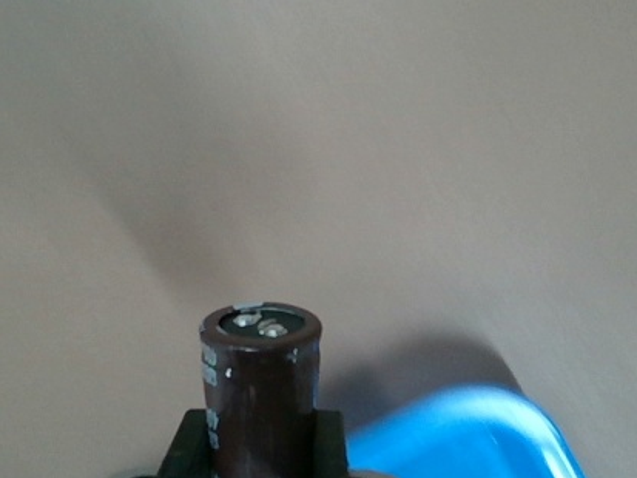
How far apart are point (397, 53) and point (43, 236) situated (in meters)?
0.165

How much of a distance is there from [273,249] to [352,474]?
0.129 metres

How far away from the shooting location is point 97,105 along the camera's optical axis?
0.786 ft

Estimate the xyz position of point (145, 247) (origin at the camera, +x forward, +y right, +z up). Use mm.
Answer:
(250, -73, -4)

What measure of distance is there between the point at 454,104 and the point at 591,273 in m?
0.092

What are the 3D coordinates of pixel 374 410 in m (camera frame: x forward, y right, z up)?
(0.264, 0.024, -0.076)

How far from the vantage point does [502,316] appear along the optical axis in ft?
0.840

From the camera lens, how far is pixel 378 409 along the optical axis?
0.264 m

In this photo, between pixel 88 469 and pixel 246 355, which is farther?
pixel 88 469

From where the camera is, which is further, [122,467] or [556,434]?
[122,467]

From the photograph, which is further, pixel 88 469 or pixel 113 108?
pixel 88 469

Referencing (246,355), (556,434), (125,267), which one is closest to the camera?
(246,355)

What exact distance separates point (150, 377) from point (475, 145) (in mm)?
170

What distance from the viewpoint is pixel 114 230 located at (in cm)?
24.9

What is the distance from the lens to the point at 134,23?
234 mm

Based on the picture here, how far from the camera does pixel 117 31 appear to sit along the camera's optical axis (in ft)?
0.769

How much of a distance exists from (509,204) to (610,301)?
6.1 centimetres

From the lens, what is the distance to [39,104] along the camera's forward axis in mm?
239

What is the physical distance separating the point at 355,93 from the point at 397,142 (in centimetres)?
2.6

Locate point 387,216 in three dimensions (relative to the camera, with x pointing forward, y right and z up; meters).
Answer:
(0.248, 0.028, 0.009)

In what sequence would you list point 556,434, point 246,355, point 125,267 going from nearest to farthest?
1. point 246,355
2. point 556,434
3. point 125,267

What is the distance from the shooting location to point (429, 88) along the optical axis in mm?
239

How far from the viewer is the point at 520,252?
0.251 metres
